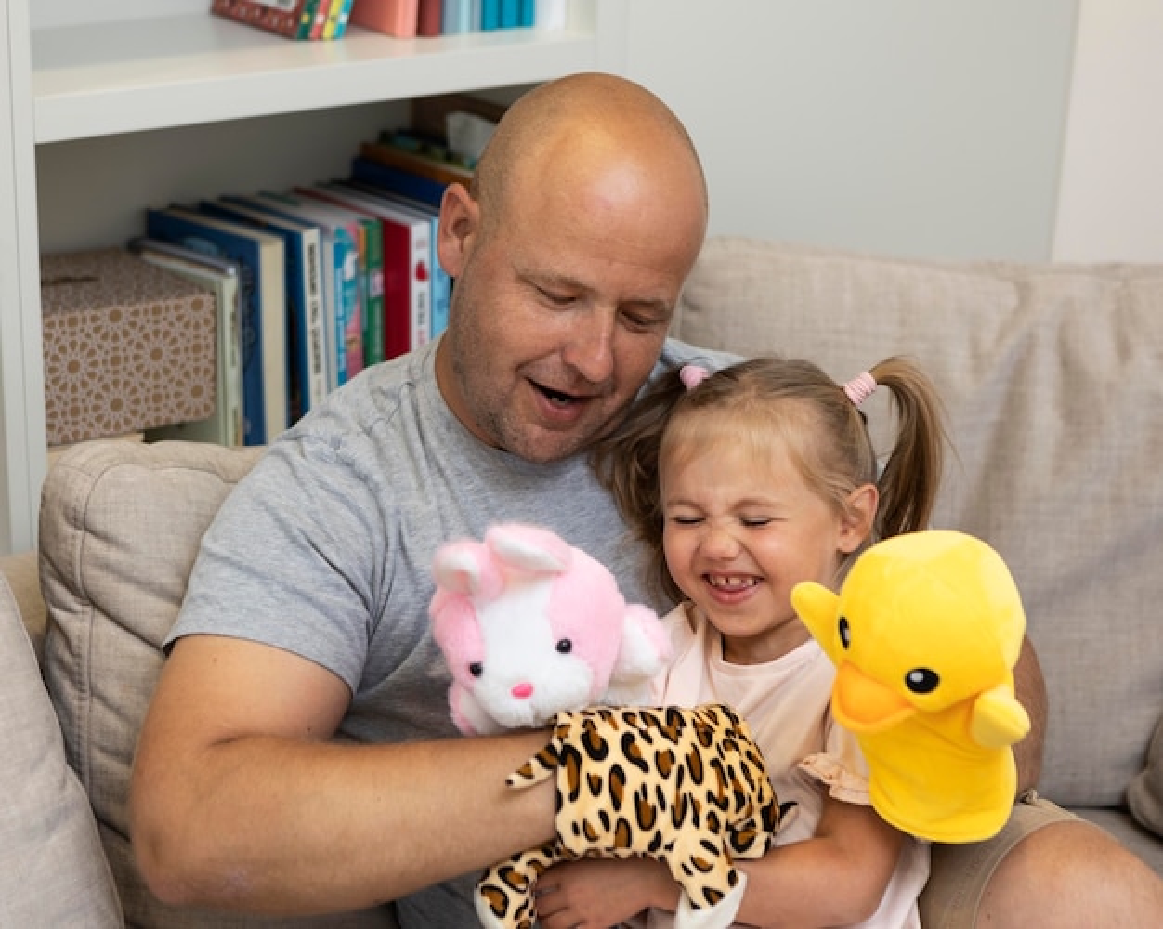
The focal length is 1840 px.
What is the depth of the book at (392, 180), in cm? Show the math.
Opposite edges: (351, 166), (442, 196)
Physical size: about 12.8 cm
Size in the image = sqrt((442 - 351)^2 + (196 - 166)^2) = 96 px
Distance = focal length * physical size / size in the image = 1840 * 12.8 / 96 = 245.3 cm
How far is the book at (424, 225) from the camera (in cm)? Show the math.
Opposite edges: (340, 183), (438, 336)
Physical size: about 23.6 cm
Size in the image = sqrt((438 - 340)^2 + (336 - 183)^2) = 182 px
Distance = focal length * physical size / size in the image = 1840 * 23.6 / 182 = 238.6 cm
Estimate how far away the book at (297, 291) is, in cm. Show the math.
Opposite edges: (223, 196), (315, 405)
Physical size: about 28.5 cm
Size in the image = sqrt((315 - 223)^2 + (405 - 196)^2) = 228 px
Distance = focal length * physical size / size in the image = 1840 * 28.5 / 228 = 230.0 cm
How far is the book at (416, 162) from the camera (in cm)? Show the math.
Opposite edges: (360, 146), (473, 179)
Physical size: about 15.8 cm
Size in the image = sqrt((473 - 360)^2 + (179 - 146)^2) = 118 px
Distance = focal length * physical size / size in the image = 1840 * 15.8 / 118 = 246.4 cm
